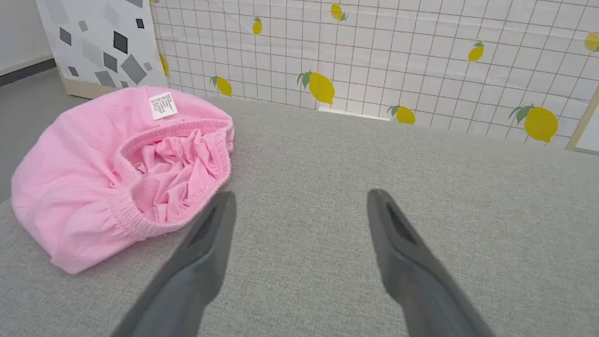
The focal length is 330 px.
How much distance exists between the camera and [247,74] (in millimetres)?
1005

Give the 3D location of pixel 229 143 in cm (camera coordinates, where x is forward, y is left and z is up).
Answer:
(35.2, 7.4, 2.7)

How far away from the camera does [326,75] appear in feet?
3.057

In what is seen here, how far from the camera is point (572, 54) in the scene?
727 mm

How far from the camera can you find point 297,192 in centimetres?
31.4

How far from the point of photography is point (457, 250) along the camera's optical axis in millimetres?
261

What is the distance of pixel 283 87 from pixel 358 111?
0.753ft

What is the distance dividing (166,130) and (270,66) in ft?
2.221

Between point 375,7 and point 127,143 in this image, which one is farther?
point 375,7

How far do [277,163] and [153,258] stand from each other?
155 mm

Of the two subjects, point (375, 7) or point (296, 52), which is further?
point (296, 52)

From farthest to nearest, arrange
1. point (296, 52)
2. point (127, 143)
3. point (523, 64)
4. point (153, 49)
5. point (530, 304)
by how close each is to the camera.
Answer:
point (153, 49) → point (296, 52) → point (523, 64) → point (127, 143) → point (530, 304)

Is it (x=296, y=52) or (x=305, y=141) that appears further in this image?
(x=296, y=52)

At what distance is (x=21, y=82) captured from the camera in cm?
142.7

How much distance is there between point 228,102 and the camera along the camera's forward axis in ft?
1.624

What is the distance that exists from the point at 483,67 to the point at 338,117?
53.4cm

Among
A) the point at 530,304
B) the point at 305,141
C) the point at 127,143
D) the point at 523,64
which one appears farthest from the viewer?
the point at 523,64

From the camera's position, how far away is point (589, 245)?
0.883 feet

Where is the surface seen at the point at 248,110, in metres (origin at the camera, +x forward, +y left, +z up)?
(0.470, 0.072, 0.081)

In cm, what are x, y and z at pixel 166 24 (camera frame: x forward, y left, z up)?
(99.9, 39.8, 43.1)

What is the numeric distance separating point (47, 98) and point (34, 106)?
69 mm

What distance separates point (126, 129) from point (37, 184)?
0.313ft

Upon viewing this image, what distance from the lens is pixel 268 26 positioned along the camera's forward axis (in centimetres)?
91.0
